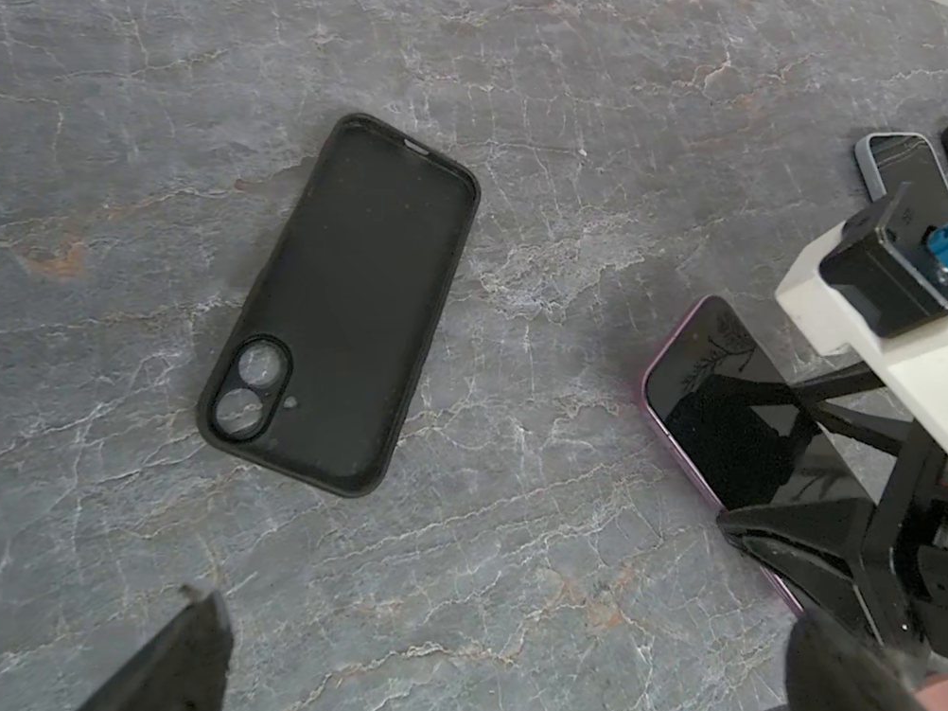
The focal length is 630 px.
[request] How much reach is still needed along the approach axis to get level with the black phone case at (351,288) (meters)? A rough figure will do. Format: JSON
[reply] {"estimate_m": 0.18}
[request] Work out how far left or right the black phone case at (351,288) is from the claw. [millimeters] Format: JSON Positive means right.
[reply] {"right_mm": -65}
